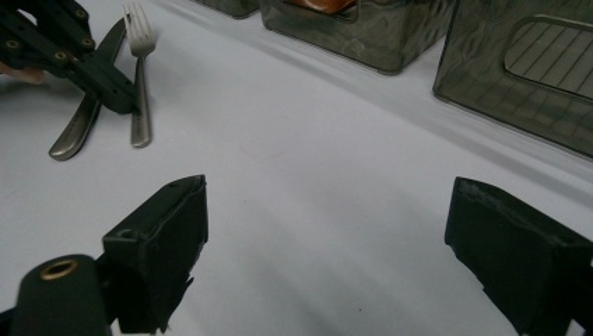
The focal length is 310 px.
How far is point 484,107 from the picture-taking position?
181 millimetres

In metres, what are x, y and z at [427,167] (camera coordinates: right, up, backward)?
(0.072, 0.000, -0.166)

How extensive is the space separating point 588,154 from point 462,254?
12.9 cm

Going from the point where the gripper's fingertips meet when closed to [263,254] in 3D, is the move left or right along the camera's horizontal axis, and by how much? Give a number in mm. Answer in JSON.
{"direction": "left", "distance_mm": 24}

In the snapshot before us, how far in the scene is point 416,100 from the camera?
0.20 m

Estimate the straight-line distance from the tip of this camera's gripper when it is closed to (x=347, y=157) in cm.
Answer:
6.9

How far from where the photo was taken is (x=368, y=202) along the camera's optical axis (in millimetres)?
156

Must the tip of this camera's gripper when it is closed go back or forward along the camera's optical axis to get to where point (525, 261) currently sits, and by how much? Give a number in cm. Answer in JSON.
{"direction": "back", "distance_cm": 4.6}

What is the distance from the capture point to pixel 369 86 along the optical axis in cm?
21.7

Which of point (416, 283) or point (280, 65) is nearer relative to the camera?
point (416, 283)

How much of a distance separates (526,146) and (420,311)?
114mm

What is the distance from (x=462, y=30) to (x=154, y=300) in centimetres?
18.8

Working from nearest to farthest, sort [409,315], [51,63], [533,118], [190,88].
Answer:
1. [409,315]
2. [533,118]
3. [51,63]
4. [190,88]

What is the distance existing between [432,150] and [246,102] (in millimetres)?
129

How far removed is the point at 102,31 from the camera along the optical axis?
1.087 ft

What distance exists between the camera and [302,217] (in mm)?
155

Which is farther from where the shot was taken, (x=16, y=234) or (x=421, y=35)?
(x=421, y=35)

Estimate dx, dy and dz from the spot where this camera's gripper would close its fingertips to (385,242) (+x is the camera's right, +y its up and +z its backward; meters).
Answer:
(0.032, -0.028, -0.028)

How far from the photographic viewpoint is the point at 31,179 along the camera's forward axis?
7.65 inches

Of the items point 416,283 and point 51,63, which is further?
point 51,63

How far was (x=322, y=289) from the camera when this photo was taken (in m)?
0.13

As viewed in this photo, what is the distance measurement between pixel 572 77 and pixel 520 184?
10.8cm

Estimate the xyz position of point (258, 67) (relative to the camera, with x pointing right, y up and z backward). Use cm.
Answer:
(-3.1, 8.2, -24.9)

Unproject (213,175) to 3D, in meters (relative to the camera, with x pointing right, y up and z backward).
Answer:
(-0.049, -0.005, -0.180)

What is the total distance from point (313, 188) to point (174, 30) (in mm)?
256

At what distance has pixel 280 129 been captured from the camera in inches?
7.82

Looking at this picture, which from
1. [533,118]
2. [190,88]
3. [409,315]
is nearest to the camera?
[409,315]
